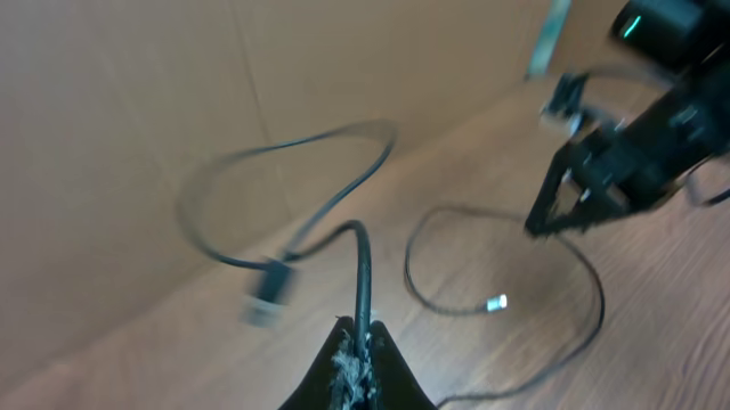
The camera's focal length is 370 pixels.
How far away does the spot at pixel (199, 341) sit from the point where this was shot?
1: 0.52 m
2: 0.30 m
=> 1
Could you estimate how far the spot at pixel (568, 99) is from the camera?
1: 0.34 m
2: 0.55 m
3: 0.89 m
4: 1.44 m
=> 1
Give the depth of the spot at pixel (591, 114) relative to the camera.
1: 0.34 m
2: 0.23 m
=> 1
how far apart the spot at pixel (317, 114) and the spot at pixel (568, 99)
1: 0.08 m
2: 0.34 m
3: 0.17 m
=> 2
dist the spot at pixel (199, 341) to the spot at pixel (659, 374)?
1: 0.29 m
2: 0.62 m
=> 2
Quick one: depth of the spot at pixel (659, 374)?
1: 3.57 m
2: 0.93 m
3: 0.47 m
4: 1.82 m
=> 3
Distance of the spot at pixel (317, 114) from the lens?
1: 0.81 m
2: 0.56 m
=> 2
Say which is nearer to the lens: the spot at pixel (95, 206) or the spot at pixel (400, 279).
1: the spot at pixel (400, 279)
2: the spot at pixel (95, 206)
=> 2
